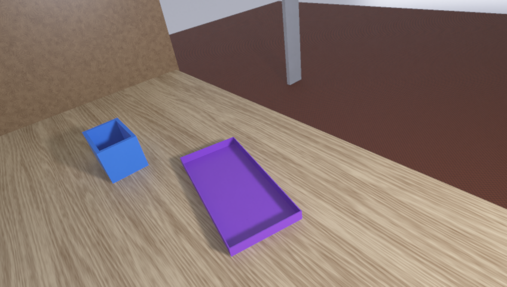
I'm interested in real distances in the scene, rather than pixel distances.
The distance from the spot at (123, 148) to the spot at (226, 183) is 9 inches.
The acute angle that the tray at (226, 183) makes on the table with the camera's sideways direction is 62 deg.
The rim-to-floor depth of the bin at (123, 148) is 3 inches.
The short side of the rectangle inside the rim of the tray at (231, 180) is 5 inches.
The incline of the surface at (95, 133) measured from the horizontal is 90 deg.
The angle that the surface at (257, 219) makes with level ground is 0 deg.
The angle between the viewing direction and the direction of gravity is 55 deg.
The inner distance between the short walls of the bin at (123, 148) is 4 inches.
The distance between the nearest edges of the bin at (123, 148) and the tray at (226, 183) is 3 inches.
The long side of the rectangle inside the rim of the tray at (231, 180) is 10 inches.
